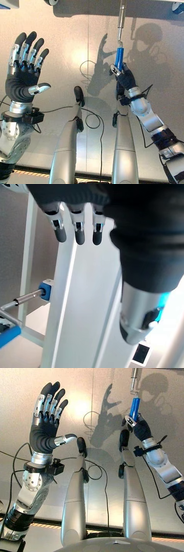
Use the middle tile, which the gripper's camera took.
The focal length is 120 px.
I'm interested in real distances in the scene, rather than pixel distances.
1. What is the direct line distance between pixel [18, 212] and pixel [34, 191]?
63.3 cm
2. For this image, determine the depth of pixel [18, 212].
57.2 cm
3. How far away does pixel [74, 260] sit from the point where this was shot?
26.5 cm
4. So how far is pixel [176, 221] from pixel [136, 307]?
4.7 cm
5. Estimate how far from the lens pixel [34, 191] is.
7.3 cm
